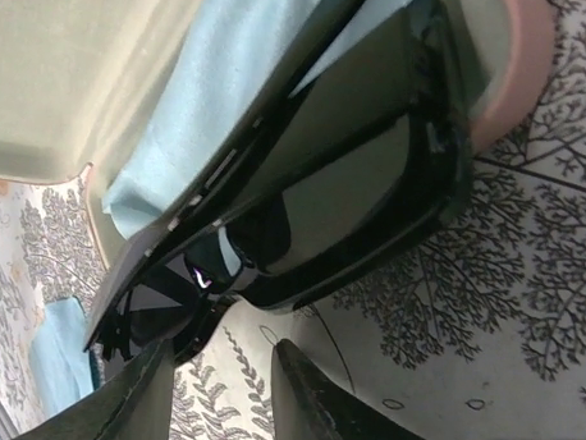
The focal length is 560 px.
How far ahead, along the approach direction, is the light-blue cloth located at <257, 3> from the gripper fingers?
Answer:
3.7 cm.
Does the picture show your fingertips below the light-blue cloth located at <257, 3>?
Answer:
Yes.
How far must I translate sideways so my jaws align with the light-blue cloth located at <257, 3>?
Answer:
Right 0.8 cm.
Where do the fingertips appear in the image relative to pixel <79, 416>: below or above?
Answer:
Above.
